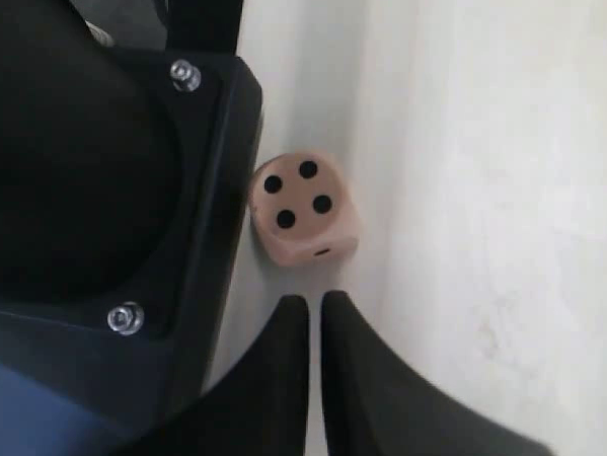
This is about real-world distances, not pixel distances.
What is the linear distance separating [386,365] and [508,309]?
9.2 centimetres

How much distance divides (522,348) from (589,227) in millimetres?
43

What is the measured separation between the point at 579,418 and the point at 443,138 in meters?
0.095

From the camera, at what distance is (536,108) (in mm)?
170

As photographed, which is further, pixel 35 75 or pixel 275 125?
pixel 275 125

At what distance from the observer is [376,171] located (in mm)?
176

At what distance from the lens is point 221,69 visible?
0.506ft

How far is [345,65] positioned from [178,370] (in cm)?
12.2

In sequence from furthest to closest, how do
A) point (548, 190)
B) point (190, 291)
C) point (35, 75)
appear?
1. point (548, 190)
2. point (190, 291)
3. point (35, 75)

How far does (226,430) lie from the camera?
0.063 meters

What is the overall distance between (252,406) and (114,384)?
0.282 feet

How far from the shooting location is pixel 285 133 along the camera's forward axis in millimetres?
186

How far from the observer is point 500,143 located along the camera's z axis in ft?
0.558

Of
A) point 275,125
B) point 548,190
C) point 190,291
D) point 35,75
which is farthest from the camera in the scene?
point 275,125

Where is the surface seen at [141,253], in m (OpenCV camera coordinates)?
(-0.045, 0.007, 0.137)

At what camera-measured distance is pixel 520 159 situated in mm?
168

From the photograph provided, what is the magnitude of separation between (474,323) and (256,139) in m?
0.096

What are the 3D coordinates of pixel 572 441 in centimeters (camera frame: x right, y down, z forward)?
(7.8, 6.2, 14.9)

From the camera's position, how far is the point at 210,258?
0.152 meters

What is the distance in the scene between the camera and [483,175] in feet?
0.554

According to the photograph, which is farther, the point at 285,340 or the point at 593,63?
the point at 593,63

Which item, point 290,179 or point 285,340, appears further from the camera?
point 290,179

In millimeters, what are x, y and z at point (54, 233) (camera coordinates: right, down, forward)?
(-53, 1, 107)
